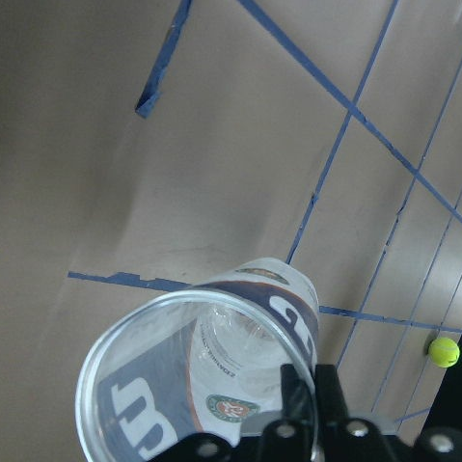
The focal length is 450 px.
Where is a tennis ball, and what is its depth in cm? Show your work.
Location: (443, 350)
Opposite edges: (434, 362), (455, 341)
Span in pixels = sqrt((455 - 434)^2 + (362 - 341)^2) = 30 px
Real span: about 7.1 cm
Distance = focal length * real span / span in pixels = 450 * 7.1 / 30 = 106.5 cm
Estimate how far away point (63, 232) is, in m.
0.302
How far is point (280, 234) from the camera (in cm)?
48.3
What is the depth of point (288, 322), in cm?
16.6
